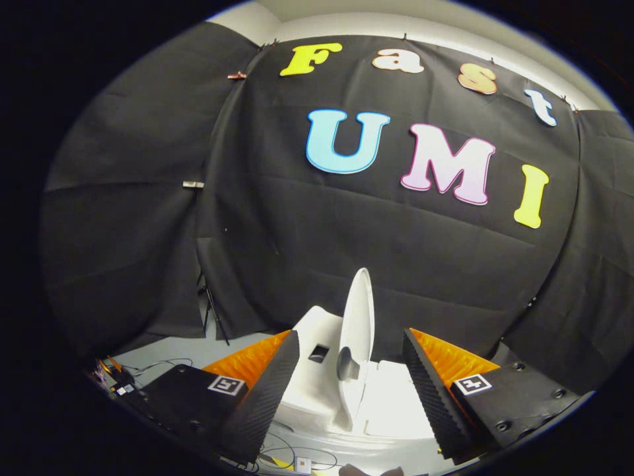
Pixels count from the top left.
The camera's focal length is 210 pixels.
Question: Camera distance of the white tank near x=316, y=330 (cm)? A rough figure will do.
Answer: approx. 56 cm

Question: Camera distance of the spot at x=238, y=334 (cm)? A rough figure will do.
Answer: approx. 118 cm

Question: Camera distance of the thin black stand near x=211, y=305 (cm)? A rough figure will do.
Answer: approx. 117 cm

